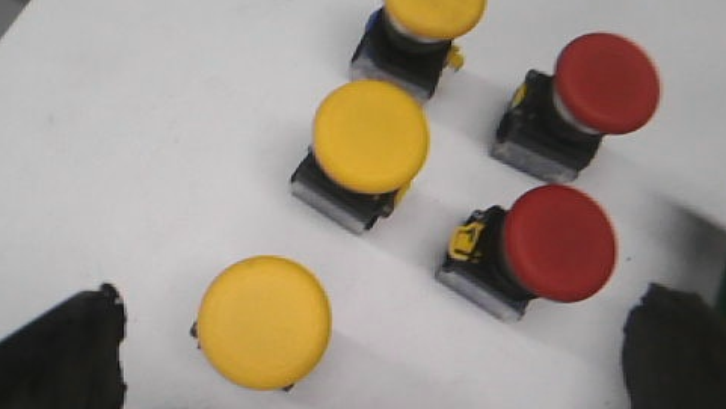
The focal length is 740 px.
### Is the red button at (557, 233) farther from the right or left edge of the photo?
left

### Someone behind the camera is looking at the red button at (557, 233). Which way should they turn their head to see the yellow button at (266, 313), right or left?
left

